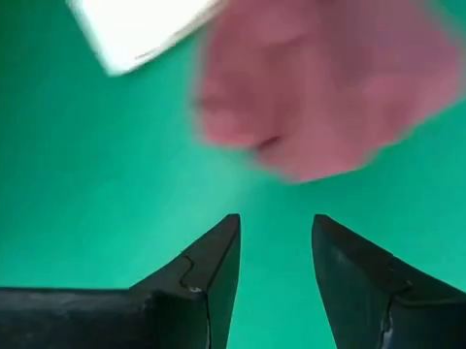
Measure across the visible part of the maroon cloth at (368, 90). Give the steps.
Real size ≈ 16.7 cm
Opposite edges: (199, 90), (465, 90)
Size in pixels = 465 - 199 = 266 px
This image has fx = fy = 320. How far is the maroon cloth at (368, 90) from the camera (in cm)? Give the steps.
Depth = focal length * real size / size in pixels = 320 * 16.7 / 266 = 20.1 cm
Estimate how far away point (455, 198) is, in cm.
19.2
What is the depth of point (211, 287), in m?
0.061
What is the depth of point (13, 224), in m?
0.258
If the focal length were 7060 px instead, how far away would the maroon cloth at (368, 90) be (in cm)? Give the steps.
Depth = focal length * real size / size in pixels = 7060 * 16.7 / 266 = 443.2 cm
